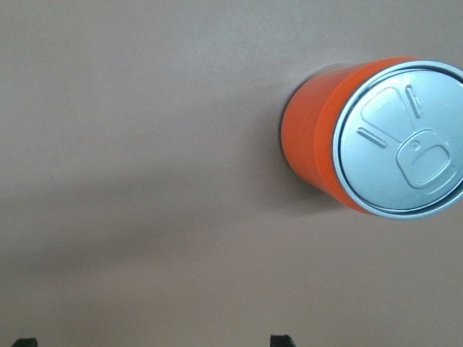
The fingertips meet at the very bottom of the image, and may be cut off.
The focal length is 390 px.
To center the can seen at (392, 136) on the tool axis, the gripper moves 23.0 centimetres to the right and 9.6 centimetres up.
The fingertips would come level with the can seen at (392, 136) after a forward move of 24.7 centimetres.
